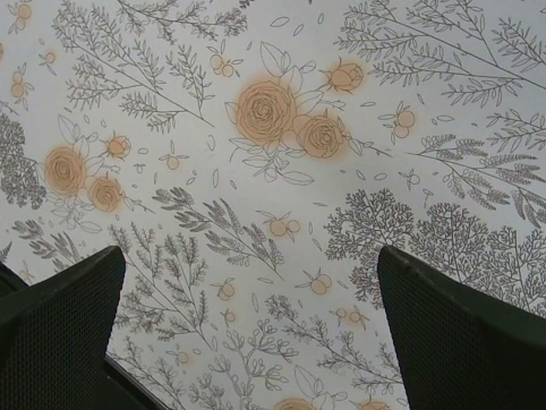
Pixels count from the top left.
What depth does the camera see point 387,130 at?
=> Roughly 10.7 inches
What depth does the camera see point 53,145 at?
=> Roughly 13.6 inches
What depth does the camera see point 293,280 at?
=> Roughly 12.0 inches
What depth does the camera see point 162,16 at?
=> Roughly 11.9 inches
